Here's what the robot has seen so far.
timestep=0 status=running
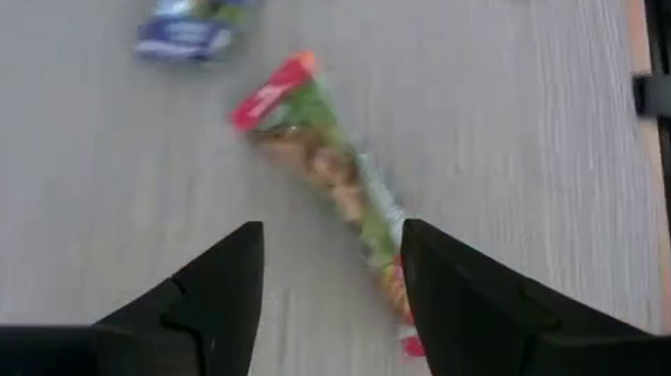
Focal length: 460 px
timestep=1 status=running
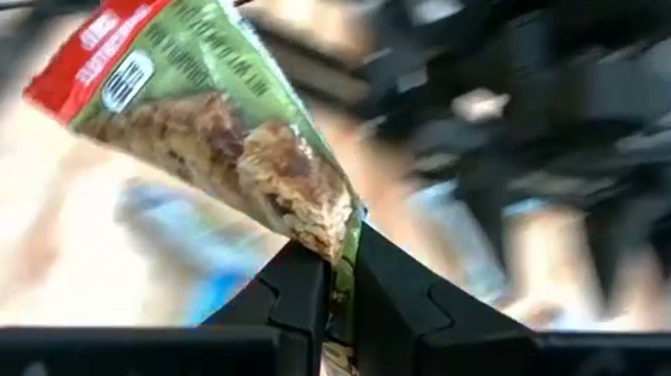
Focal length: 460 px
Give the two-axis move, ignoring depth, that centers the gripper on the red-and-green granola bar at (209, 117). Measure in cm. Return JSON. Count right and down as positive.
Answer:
{"right_cm": -2.7, "down_cm": -3.3}
